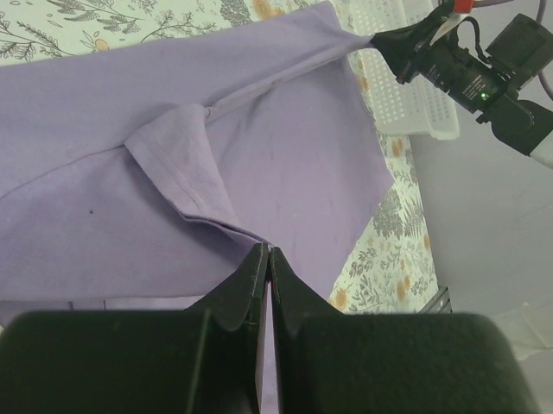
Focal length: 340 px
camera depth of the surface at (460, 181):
79.3 cm
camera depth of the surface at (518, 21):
42.0 cm
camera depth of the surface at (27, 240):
20.8 cm
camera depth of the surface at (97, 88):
25.5 cm
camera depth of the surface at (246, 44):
40.0 cm
